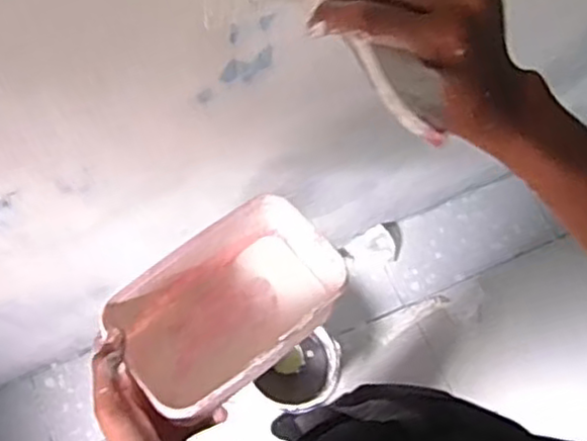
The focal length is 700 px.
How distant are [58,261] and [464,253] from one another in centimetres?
102.7

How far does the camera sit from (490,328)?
4.946 ft

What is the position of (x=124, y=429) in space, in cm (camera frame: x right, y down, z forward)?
(-11.8, 14.6, 48.6)

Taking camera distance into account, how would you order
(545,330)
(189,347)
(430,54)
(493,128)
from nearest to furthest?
(430,54)
(493,128)
(189,347)
(545,330)

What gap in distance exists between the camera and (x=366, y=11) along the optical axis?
35.5cm

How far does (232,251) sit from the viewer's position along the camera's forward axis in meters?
0.62

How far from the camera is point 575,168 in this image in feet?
1.35

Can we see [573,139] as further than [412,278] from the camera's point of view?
No

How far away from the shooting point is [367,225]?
155.5 cm

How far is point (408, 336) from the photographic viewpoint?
1554 mm

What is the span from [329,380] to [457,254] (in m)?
0.45

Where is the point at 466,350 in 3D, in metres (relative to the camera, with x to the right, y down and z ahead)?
(0.374, 0.281, 1.526)

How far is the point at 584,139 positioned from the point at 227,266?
0.32 m

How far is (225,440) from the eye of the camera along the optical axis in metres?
1.50

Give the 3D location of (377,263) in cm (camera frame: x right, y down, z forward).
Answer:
(18.9, 9.7, 158.9)

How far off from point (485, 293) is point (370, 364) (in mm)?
294

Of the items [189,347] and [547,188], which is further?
[189,347]

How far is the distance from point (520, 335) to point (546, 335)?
0.05 meters

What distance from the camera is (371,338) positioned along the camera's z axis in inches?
61.92

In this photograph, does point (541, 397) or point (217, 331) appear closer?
point (217, 331)

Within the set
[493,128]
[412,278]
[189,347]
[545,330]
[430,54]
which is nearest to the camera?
[430,54]

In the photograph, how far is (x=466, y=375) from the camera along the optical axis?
1.52 m

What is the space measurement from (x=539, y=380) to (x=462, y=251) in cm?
33.6
